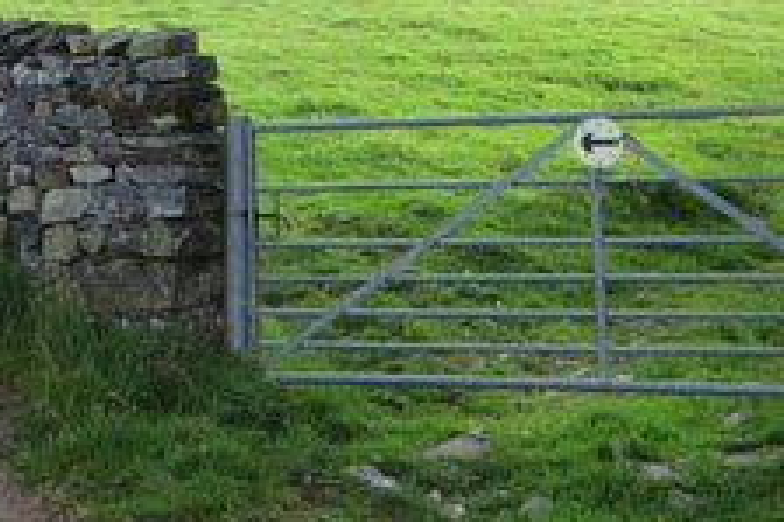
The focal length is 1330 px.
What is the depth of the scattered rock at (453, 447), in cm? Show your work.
Opposite edges: (424, 455), (490, 443)
Physical size ≈ 35.3 cm
Apparent size = √((490 - 424)² + (455 - 443)²) = 67 px
Depth = focal length × physical size / apparent size = 1330 × 35.3 / 67 = 700.7 cm
